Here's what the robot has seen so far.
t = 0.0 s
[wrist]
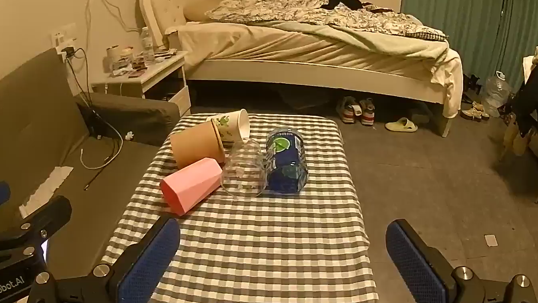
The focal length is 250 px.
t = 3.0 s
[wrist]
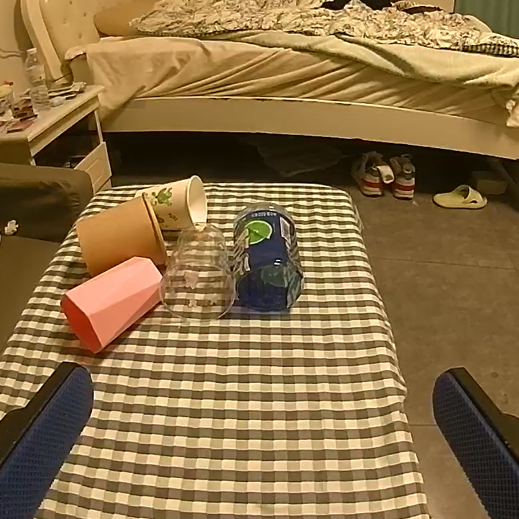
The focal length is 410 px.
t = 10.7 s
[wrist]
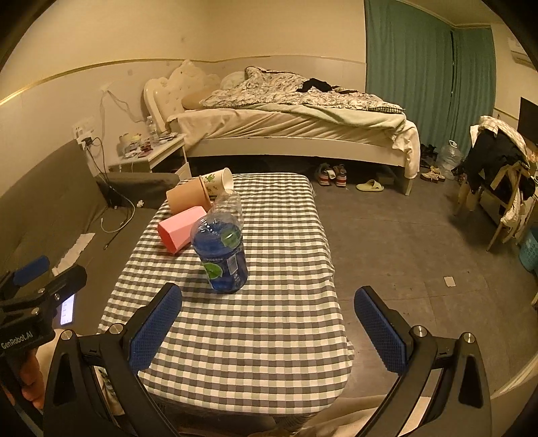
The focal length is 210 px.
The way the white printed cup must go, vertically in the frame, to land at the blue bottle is down.
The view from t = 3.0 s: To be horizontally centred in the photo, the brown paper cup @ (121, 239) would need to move right.
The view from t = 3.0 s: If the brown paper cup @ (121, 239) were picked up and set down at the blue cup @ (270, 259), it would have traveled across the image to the right.
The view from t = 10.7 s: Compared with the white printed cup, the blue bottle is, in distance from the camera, closer.
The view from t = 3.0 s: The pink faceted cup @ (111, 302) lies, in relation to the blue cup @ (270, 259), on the left side of it in the image.
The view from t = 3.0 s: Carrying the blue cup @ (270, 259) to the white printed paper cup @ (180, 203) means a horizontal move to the left in the frame.
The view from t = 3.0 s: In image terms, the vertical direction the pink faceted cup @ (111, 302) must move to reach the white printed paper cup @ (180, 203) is up.
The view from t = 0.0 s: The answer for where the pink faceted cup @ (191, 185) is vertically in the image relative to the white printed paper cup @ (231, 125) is down.
